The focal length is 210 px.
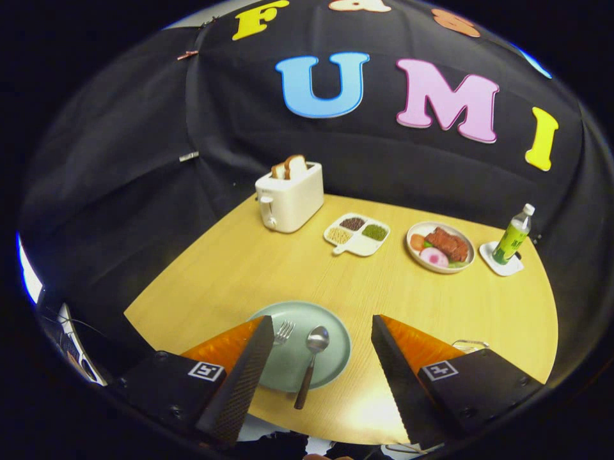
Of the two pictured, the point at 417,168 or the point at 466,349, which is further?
the point at 417,168

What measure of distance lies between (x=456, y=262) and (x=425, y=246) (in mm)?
103

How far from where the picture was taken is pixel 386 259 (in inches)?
19.47

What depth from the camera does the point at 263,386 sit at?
0.240 meters

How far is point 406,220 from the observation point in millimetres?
654

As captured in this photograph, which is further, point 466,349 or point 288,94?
point 288,94

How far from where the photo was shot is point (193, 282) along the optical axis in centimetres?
47.0

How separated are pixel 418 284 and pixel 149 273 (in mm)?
1117

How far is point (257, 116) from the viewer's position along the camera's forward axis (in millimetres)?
729

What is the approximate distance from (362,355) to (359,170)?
2.232 feet

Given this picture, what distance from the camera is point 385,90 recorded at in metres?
0.502

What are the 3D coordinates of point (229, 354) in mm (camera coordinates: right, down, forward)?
(-44, 74, 87)

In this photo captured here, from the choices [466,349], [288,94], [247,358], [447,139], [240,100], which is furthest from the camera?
[240,100]

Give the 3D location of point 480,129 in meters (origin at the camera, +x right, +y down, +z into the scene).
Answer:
(0.565, -0.406, 0.438)

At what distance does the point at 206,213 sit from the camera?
1047 mm

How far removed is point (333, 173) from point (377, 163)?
0.176 metres

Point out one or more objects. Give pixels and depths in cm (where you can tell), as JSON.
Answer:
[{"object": "divided dish", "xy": [357, 234], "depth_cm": 57.1}, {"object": "food plate", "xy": [440, 246], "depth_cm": 47.5}, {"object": "bottle", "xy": [514, 235]}, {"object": "fork", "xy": [283, 332], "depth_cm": 34.1}, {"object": "spoon", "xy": [313, 358], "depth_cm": 28.9}, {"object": "toaster", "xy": [290, 195], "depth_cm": 54.3}]

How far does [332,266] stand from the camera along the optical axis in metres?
0.492
